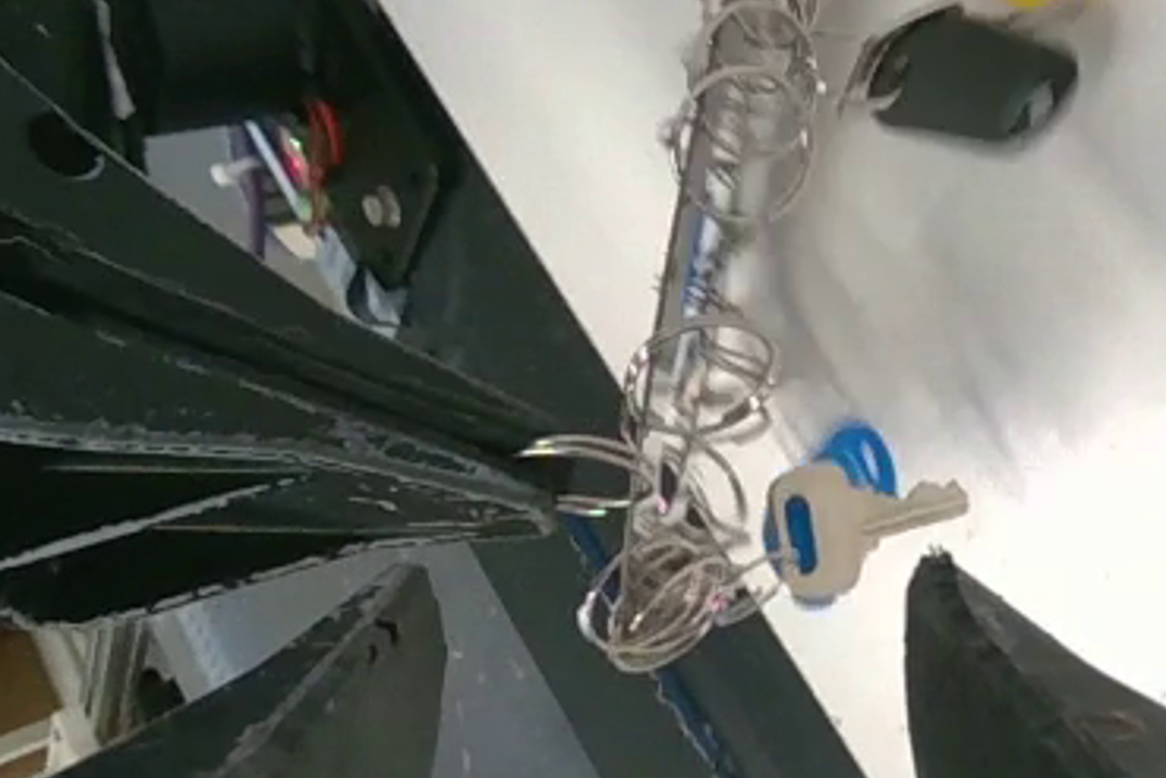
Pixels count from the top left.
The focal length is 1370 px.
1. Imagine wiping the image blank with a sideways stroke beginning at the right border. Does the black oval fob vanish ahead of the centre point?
yes
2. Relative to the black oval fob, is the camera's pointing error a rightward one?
no
